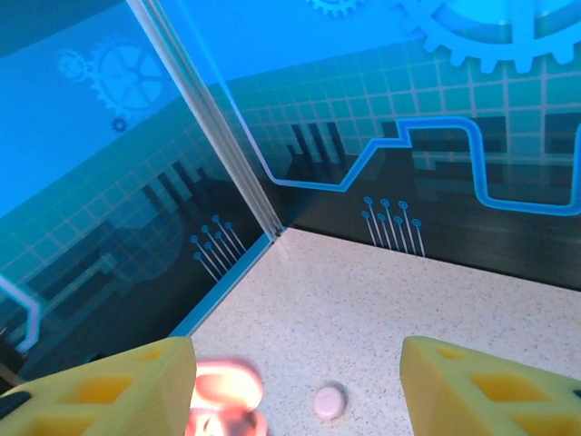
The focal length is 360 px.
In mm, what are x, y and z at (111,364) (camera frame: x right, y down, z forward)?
(-38, 30, 74)

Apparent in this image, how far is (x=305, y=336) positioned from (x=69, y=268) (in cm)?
46.2

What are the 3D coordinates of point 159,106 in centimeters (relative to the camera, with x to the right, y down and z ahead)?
(-27.6, -24.0, 73.8)

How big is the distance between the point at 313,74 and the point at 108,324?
2.077 ft

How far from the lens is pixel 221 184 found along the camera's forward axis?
2.870ft

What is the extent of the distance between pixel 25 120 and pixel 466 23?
669 millimetres

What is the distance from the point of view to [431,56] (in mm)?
443

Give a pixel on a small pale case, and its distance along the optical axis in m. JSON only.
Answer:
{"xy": [329, 400], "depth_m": 0.535}

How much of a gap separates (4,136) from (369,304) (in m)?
0.683

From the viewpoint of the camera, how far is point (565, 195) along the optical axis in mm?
452

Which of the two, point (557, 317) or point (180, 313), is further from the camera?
point (180, 313)

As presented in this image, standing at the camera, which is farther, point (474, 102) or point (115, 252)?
point (115, 252)

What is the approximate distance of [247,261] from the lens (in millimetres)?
928

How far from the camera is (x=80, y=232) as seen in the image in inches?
26.34

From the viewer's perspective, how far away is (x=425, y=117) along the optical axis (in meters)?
0.502

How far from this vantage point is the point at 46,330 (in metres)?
0.652

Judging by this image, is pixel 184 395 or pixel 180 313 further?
pixel 180 313

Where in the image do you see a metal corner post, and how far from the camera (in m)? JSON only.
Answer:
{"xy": [210, 119], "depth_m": 0.805}

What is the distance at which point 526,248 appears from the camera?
1.770 ft
